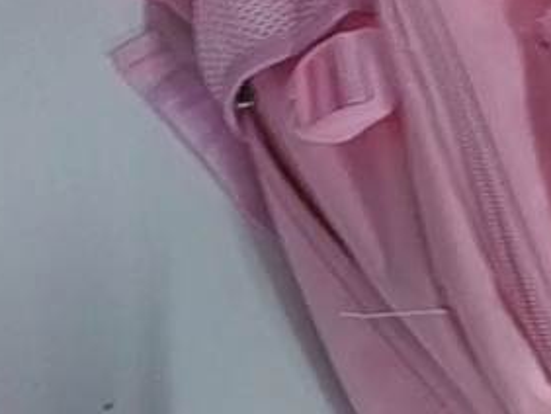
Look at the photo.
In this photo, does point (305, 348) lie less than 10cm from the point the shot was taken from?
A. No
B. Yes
A
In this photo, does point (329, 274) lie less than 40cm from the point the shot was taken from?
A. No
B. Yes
B
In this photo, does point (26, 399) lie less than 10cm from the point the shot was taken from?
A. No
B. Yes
A
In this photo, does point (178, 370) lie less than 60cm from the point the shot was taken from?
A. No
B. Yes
B
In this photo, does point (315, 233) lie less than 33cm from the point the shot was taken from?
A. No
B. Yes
B
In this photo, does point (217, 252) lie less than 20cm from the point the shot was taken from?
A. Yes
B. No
B
